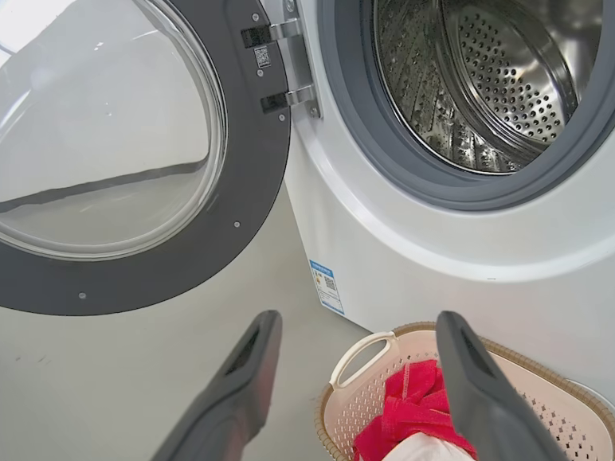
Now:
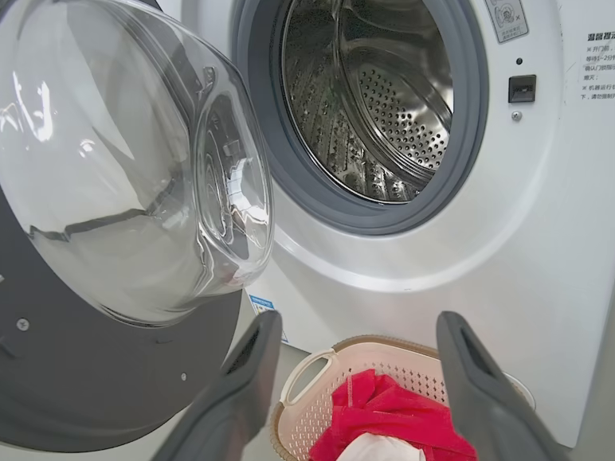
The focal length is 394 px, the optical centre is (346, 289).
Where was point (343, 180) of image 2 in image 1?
[428, 142]
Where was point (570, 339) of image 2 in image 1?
out of view
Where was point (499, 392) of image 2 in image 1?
on the gripper
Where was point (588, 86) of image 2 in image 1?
out of view
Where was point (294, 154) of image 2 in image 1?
[377, 108]
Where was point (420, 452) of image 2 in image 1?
out of view
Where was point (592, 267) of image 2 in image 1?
out of view
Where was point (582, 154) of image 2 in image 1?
out of view
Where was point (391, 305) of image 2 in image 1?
[468, 293]
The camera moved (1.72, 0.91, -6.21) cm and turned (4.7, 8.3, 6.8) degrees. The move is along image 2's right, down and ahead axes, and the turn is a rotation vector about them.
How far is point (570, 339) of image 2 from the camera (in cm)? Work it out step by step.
Match in image 1: out of view, so can't triangulate
Depth by eye ≈ 42.7 cm
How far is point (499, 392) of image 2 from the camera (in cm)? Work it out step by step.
Match in image 1: it moves with the camera, so can't triangulate
Depth by eye ≈ 8.1 cm
